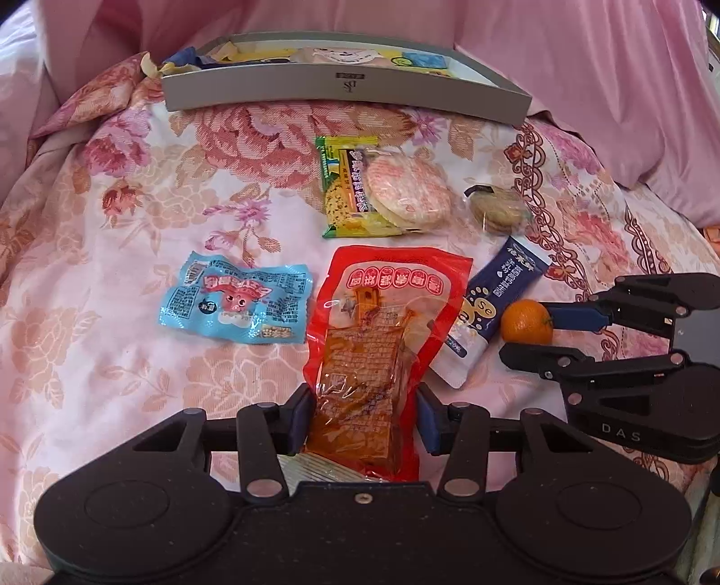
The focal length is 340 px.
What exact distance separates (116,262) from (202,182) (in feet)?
0.348

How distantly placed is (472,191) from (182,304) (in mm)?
246

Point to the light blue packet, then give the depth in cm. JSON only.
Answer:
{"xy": [234, 299], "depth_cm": 18.9}

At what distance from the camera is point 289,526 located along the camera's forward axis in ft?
0.163

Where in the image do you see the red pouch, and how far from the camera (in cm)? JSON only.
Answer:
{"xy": [380, 333], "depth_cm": 13.0}

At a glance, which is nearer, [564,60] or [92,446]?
[92,446]

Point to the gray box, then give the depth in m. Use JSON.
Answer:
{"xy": [347, 85], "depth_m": 0.237}

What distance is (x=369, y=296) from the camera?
5.39 inches

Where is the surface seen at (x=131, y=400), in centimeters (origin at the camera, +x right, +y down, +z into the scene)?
(-12.6, 4.9, 14.6)

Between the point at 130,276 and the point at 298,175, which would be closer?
the point at 130,276

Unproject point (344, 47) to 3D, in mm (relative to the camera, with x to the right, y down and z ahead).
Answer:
(-29, -382, 381)

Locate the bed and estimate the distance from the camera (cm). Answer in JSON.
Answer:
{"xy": [113, 270], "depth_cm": 19.1}

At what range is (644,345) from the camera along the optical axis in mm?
228

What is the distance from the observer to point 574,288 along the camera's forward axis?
0.244 m

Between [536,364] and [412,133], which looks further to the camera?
[412,133]

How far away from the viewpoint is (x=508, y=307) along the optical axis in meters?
0.198

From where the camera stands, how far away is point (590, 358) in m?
0.143

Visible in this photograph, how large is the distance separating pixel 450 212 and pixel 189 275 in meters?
0.198

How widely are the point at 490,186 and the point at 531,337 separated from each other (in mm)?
165

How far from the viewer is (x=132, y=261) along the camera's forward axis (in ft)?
0.657

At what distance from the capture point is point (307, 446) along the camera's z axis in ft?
0.383
